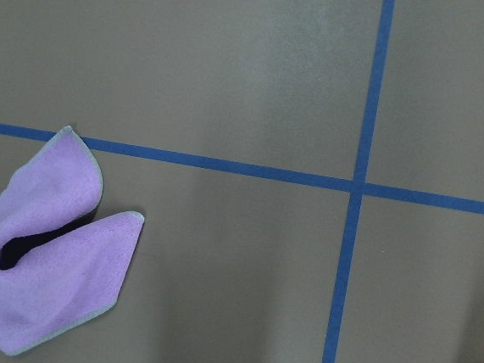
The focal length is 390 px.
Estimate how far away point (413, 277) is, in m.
0.31
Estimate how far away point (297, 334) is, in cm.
31.9
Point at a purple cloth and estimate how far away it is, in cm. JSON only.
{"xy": [65, 282], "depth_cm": 30.8}
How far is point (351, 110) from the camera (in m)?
0.33
